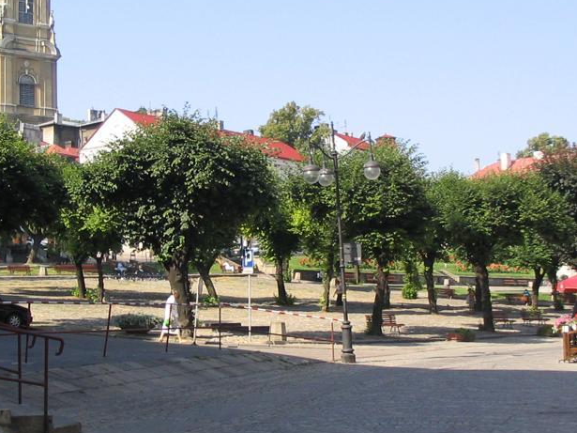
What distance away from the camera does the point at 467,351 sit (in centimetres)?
2795

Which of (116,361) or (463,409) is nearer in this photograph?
(463,409)

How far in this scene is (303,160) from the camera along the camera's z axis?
4059 cm

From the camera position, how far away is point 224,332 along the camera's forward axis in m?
28.9

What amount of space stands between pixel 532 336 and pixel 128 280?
30.3 meters

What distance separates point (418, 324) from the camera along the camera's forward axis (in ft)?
135

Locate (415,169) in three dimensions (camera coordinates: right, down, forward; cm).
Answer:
(472, -177, 3296)

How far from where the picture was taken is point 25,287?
1862 inches

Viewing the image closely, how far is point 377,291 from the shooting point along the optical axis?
33588 mm

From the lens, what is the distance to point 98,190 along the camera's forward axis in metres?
26.7

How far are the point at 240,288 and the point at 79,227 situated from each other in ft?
57.2

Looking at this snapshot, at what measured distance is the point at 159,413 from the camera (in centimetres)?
1249

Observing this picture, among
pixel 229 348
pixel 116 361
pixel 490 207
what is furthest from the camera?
pixel 490 207

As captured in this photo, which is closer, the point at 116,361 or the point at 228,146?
the point at 116,361

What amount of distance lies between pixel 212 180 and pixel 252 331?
243 inches

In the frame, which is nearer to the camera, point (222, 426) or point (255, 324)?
point (222, 426)

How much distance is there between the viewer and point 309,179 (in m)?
22.5

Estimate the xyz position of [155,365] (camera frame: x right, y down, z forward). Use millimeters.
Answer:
(-2613, 2931, 16829)

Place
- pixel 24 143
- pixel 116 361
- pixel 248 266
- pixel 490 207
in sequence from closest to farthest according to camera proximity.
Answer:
pixel 116 361
pixel 248 266
pixel 24 143
pixel 490 207

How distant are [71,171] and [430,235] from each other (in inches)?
567

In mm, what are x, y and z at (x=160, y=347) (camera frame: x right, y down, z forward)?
(-3179, 3255, 21382)

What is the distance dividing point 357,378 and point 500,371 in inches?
141

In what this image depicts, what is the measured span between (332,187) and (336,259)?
1326 centimetres
